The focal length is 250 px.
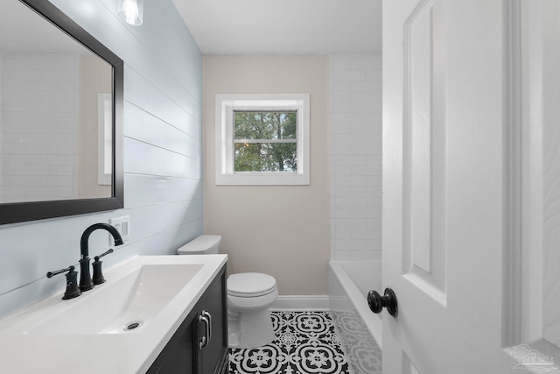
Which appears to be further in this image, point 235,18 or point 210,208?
point 210,208

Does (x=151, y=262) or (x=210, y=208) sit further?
(x=210, y=208)

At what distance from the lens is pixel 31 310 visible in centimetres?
73

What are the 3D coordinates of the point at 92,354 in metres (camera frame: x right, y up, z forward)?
(-0.40, -0.36, 0.53)

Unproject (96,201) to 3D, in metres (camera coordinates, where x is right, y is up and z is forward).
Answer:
(-0.74, -0.06, 0.99)

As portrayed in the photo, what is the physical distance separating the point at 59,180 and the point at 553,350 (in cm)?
125

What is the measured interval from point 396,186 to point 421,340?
0.37 metres

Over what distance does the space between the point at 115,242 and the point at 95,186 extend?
28 centimetres

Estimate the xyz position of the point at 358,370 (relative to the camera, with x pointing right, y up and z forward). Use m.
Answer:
(0.46, -1.08, 1.46)

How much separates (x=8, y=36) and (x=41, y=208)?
0.50 metres

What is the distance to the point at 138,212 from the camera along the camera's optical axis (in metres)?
1.30

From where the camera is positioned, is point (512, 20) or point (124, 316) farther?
point (124, 316)

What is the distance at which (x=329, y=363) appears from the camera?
1.66 metres

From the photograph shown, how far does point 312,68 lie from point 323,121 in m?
0.52

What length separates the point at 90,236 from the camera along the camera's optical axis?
994 millimetres

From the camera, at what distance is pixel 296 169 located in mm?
2535

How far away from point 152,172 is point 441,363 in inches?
58.5

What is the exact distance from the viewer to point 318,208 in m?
2.39

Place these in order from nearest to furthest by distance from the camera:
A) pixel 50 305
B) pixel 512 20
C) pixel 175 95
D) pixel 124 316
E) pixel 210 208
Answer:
pixel 512 20 < pixel 50 305 < pixel 124 316 < pixel 175 95 < pixel 210 208

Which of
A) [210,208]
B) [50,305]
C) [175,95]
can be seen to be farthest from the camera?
[210,208]

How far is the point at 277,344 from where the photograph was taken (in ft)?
6.03

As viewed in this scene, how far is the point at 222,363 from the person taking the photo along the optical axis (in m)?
1.29

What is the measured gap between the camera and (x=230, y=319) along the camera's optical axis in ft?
6.48
